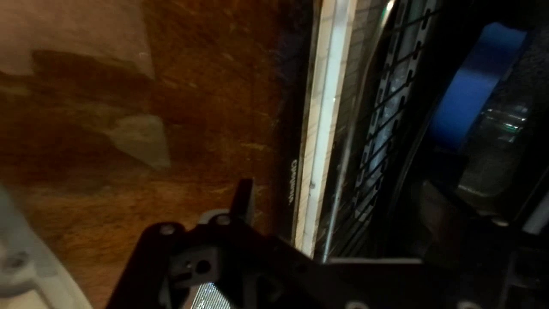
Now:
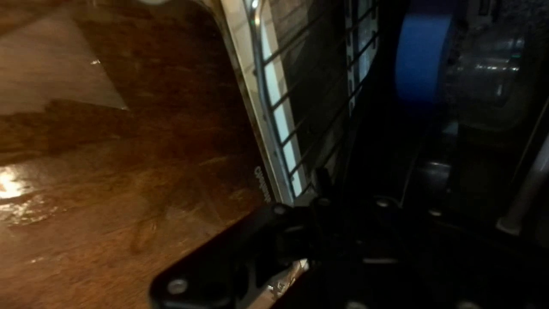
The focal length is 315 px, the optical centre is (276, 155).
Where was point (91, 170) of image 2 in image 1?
[163, 110]
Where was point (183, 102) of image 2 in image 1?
[250, 78]
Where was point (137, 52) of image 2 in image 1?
[235, 16]
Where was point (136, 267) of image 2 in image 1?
hidden
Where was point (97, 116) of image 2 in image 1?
[187, 59]
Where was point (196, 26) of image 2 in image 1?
[281, 15]
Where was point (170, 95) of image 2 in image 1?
[244, 67]
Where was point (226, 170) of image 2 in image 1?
[258, 160]
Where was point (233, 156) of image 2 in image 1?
[268, 149]
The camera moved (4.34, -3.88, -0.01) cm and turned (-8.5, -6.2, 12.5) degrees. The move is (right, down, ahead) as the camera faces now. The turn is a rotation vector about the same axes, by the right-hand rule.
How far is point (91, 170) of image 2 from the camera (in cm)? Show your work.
In image 1: (163, 110)
Lens distortion: small
Without the rotation = (163, 110) rotated by (8.5, 6.2, -12.5) degrees = (186, 86)
Shift in x = 186 - 91 = 95 px
Pixels from centre = 186 - 276 = -90 px
Depth = (focal length × move right - pixels from centre × move ahead) / shift = (315 × 4.34 - (-90) × (-0.01)) / 95 = (1367.1 - 0.9) / 95 = 1366.2 / 95 = 14.4 cm
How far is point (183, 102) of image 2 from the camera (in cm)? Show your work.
In image 1: (250, 78)
Lens distortion: small
Without the rotation = (250, 78) rotated by (8.5, 6.2, -12.5) degrees = (262, 31)
Shift in x = 262 - 183 = 79 px
Pixels from centre = 262 - 276 = -14 px
Depth = (focal length × move right - pixels from centre × move ahead) / shift = (315 × 4.34 - (-14) × (-0.01)) / 79 = (1367.1 - 0.14) / 79 = 1366.96 / 79 = 17.3 cm
